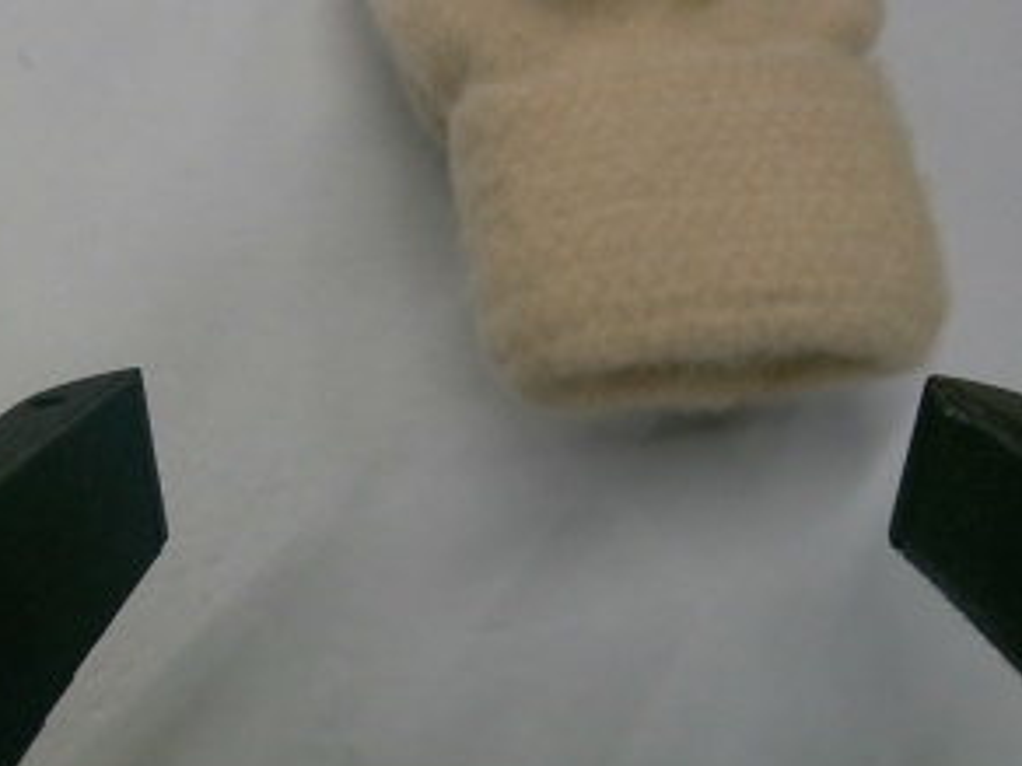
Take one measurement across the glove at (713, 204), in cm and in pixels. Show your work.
Real size ~ 7.1 cm
Edge pixels: (460, 204), (922, 204)
Size in pixels = 922 - 460 = 462 px
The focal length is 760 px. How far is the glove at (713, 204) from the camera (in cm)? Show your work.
Distance = focal length * real size / size in pixels = 760 * 7.1 / 462 = 11.7 cm
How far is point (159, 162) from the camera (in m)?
0.163
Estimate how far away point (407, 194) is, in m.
0.161
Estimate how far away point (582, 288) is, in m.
0.104
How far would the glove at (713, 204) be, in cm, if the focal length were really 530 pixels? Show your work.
Distance = focal length * real size / size in pixels = 530 * 7.1 / 462 = 8.1 cm
